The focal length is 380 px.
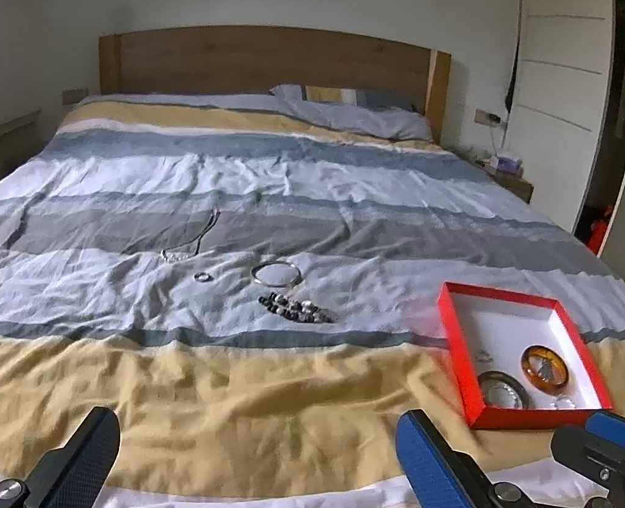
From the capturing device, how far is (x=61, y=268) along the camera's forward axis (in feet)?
1.51

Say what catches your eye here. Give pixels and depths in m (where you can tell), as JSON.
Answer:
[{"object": "dark beaded bracelet", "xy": [299, 311]}, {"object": "dark bangle", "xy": [504, 387]}, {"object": "amber bangle", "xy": [546, 366]}, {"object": "pillow", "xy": [360, 117], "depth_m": 1.676}, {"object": "nightstand", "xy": [509, 180], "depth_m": 1.858}, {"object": "thin necklace", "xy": [188, 246]}]

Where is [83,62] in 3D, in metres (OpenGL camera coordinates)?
(-1.190, 1.121, -1.622)

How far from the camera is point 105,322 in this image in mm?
377

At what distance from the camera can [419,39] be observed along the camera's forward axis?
180.6 centimetres

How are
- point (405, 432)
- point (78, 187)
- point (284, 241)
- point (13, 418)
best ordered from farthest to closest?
point (78, 187) → point (284, 241) → point (13, 418) → point (405, 432)

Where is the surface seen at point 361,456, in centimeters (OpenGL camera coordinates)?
(4.6, -16.4, -28.0)

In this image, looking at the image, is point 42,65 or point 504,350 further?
point 42,65

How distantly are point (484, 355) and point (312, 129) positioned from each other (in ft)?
4.24

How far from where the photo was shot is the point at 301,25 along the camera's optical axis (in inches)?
67.81

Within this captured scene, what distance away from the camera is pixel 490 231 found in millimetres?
780

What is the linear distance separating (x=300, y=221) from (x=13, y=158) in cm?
184.2

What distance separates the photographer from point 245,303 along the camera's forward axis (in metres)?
0.45

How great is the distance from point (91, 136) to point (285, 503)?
140.2 cm

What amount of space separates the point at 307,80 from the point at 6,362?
1848 millimetres

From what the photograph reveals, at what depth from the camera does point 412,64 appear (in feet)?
5.98

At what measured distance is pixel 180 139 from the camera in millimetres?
1224

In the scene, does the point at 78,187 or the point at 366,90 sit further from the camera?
the point at 366,90
